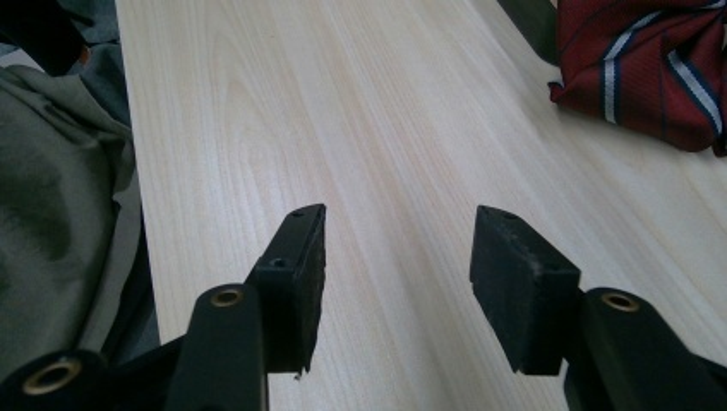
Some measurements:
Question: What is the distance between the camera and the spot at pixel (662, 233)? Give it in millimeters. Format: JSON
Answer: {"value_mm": 157}

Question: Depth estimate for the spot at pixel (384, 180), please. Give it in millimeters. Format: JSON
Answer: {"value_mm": 186}

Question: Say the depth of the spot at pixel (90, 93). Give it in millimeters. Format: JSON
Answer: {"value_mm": 305}

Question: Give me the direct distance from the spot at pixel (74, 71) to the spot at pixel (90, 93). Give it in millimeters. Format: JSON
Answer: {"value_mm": 79}

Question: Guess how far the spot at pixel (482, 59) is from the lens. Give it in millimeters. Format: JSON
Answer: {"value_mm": 198}

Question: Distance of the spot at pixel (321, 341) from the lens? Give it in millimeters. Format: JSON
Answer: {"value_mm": 166}

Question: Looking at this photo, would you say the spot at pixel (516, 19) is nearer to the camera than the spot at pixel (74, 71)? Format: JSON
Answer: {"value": true}

